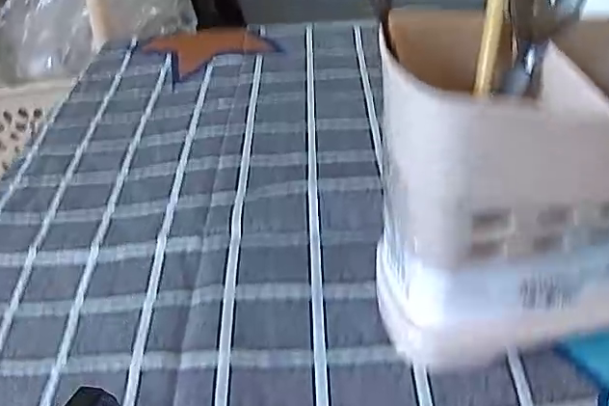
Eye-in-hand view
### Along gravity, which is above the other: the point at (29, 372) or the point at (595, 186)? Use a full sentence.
The one that's higher is the point at (595, 186).

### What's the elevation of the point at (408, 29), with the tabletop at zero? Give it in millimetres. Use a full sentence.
The point at (408, 29) is 128 millimeters above the tabletop.

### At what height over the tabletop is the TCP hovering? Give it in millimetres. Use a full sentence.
The fingertips are 104 millimeters off the tabletop.

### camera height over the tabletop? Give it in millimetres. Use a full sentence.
The camera is 216 millimeters above the tabletop.

